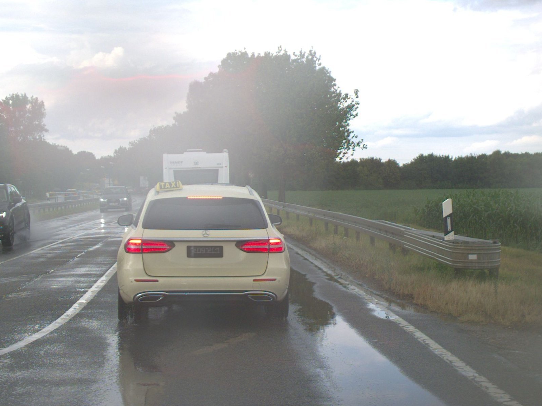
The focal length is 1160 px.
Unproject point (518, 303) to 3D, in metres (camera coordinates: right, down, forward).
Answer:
(2.73, 1.11, 12.87)

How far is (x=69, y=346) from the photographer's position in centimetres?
1070

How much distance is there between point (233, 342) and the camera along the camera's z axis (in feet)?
36.6

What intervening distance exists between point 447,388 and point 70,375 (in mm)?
2957

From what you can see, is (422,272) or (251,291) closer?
(251,291)

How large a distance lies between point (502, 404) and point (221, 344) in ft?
12.3

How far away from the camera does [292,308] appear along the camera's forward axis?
12.1 m

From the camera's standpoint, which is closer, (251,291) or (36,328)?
(251,291)

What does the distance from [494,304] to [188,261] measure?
145 inches

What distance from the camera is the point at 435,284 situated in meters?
15.3

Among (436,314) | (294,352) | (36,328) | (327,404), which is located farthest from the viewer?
(436,314)

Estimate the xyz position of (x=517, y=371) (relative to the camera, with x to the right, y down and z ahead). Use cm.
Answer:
(199, 135, 940)

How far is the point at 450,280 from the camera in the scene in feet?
50.2

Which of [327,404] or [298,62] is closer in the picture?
[327,404]

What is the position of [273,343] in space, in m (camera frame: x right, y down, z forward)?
(0.02, 1.34, 11.11)

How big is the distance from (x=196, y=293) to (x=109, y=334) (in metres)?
0.95

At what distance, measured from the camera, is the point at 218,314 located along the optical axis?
37.8ft

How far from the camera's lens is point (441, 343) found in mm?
10982

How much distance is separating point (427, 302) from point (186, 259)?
3858 mm

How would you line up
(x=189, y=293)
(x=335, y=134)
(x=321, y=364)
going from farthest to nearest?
(x=335, y=134) → (x=189, y=293) → (x=321, y=364)

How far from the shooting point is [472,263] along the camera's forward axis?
1487 centimetres

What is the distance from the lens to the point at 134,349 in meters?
11.3

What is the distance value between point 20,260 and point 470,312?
12.7m
